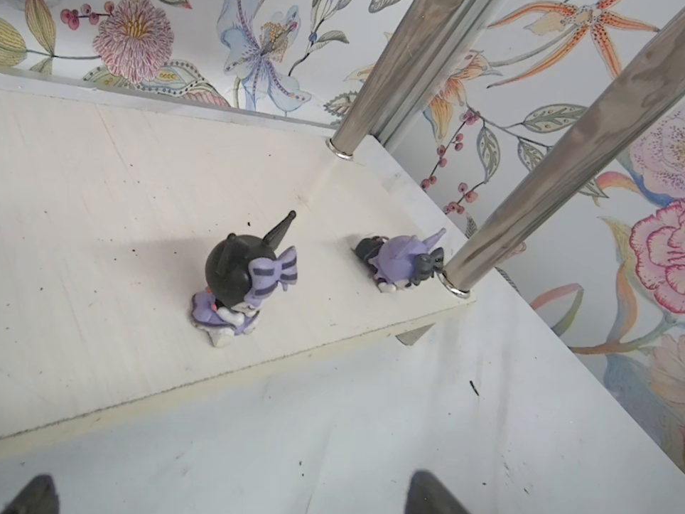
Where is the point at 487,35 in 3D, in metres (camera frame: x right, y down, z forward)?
(0.201, -0.307, 0.754)

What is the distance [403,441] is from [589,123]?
234 millimetres

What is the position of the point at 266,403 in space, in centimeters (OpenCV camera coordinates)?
(-5.1, 8.7, 30.6)

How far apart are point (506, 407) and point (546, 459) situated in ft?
0.147

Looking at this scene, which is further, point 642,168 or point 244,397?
point 642,168

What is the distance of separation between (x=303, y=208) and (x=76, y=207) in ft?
0.566

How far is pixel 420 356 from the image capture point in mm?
446

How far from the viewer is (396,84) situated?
0.439 metres

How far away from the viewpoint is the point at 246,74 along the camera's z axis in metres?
0.599

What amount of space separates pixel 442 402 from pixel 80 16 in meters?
0.463

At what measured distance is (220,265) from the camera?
197 millimetres

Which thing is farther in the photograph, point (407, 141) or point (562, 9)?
point (407, 141)

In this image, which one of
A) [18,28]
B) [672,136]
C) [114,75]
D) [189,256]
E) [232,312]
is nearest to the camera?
[232,312]

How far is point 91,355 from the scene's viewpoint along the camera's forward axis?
0.178 m

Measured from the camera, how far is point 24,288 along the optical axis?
0.176 m

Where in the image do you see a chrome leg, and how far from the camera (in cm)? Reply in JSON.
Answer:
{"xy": [593, 141], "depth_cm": 35.2}

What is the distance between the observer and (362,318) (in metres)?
0.311

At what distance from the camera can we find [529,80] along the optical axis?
726mm
